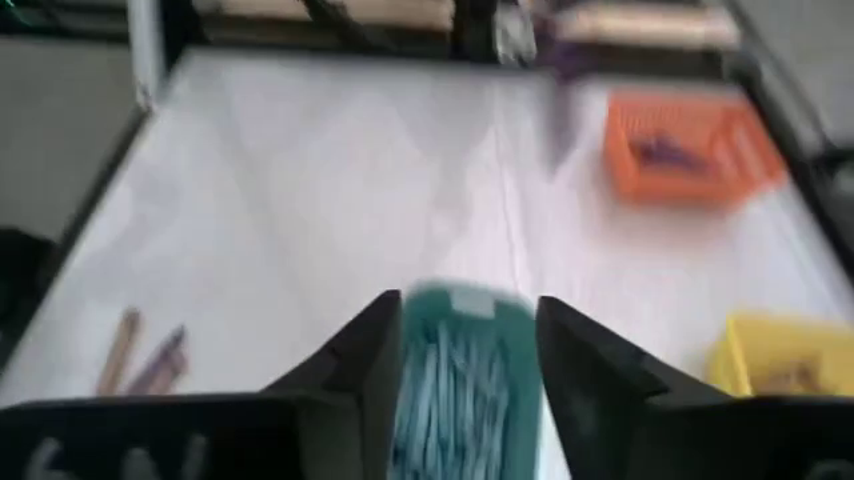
**Question:** Along the approach direction, how far is the teal basket at pixel (x=457, y=367) past the fingertips in millimetres?
**Answer:** 182 mm

